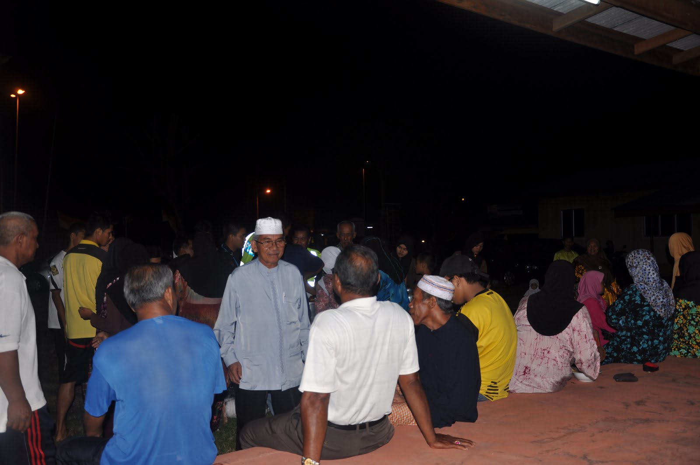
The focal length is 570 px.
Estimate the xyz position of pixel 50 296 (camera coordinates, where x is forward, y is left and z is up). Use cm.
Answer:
(600, 316, -68)

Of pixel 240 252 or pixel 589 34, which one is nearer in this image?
pixel 589 34

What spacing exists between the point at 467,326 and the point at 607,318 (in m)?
3.45

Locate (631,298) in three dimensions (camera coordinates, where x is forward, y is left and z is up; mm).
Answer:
(6742, -3345, -790)

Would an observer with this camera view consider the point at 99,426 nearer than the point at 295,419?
Yes

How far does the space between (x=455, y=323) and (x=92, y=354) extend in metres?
3.41

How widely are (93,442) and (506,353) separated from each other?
3.38m

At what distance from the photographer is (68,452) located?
10.3 feet

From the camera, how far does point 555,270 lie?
18.0 ft

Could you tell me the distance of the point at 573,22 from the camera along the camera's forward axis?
5355 mm

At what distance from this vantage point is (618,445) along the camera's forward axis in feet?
13.5

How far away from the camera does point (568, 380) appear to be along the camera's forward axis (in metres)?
5.72

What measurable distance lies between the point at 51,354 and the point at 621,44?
30.2 feet

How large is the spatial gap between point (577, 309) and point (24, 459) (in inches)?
179

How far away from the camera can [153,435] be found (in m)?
2.79

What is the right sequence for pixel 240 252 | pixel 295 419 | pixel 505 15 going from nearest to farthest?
1. pixel 295 419
2. pixel 505 15
3. pixel 240 252

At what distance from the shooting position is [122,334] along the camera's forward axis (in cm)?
275

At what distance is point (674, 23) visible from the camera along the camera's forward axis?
5195 mm

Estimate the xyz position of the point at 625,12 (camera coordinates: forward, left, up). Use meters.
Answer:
(5.45, -2.64, 2.11)

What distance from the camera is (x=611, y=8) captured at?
528cm

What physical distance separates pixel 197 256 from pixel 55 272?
5.84 ft

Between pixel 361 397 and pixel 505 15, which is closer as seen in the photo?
pixel 361 397

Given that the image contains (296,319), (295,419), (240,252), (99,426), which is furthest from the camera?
(240,252)
